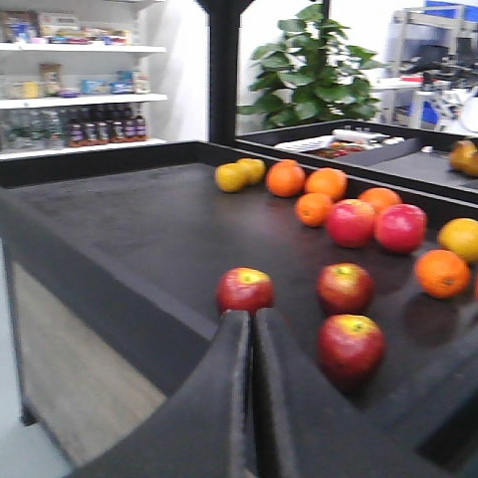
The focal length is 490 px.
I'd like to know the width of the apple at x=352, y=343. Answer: Around 0.069 meters.
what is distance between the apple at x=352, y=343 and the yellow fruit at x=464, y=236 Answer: Around 0.438 meters.
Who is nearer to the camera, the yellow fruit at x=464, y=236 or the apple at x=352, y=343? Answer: The apple.
